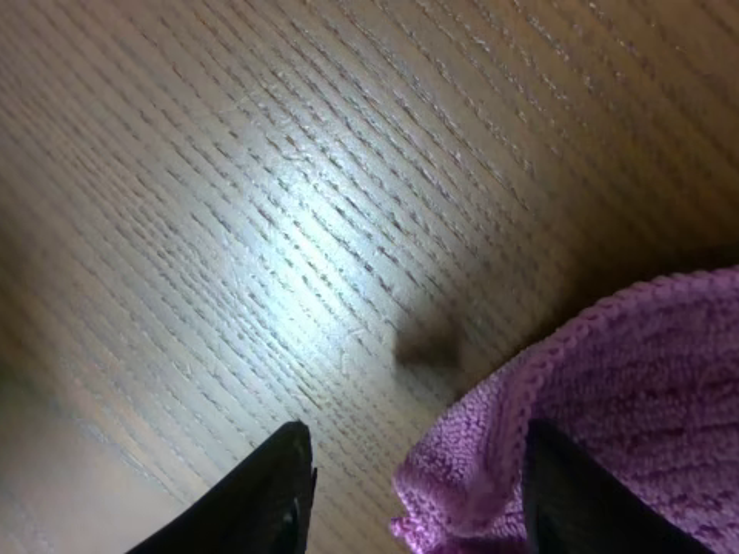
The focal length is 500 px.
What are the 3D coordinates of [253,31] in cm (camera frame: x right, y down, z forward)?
(-2.2, -4.8, 9.9)

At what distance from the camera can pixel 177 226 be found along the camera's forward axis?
121 mm

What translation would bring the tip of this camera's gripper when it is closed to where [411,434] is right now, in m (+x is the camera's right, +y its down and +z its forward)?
(0.002, 0.003, 0.023)

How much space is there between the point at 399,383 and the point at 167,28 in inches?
3.54

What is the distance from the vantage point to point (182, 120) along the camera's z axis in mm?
111

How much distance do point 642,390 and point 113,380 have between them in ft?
0.45

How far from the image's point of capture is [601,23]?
0.255 feet

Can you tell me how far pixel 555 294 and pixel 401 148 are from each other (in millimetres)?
41

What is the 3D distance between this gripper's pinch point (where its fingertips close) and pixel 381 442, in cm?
2.7

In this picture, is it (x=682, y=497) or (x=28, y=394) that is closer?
(x=682, y=497)

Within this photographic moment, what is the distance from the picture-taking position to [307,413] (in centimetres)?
12.6

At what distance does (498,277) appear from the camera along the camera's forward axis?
0.10 meters

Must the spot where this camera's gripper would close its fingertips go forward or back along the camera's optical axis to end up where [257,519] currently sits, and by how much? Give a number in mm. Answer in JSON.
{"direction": "back", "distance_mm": 27}

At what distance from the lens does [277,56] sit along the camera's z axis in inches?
3.91

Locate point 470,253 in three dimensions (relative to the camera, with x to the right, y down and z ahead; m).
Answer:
(0.020, -0.005, 0.098)

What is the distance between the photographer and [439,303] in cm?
10.4

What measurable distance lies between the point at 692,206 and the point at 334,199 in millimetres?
67

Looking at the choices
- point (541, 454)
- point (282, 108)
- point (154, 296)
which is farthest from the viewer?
point (154, 296)

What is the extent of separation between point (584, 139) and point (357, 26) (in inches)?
1.80

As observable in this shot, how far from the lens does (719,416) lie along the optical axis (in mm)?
86

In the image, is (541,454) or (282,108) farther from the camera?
(282,108)

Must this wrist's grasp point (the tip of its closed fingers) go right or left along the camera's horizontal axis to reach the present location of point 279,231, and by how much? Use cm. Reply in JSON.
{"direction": "left", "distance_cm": 2.7}

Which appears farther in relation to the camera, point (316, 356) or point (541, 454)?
point (316, 356)

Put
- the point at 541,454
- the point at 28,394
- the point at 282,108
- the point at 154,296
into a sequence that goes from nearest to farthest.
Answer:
the point at 541,454, the point at 282,108, the point at 154,296, the point at 28,394

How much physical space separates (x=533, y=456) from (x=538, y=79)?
66mm

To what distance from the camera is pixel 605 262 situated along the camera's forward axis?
89 mm

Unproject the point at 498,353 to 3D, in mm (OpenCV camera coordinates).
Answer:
(27, 16, 103)
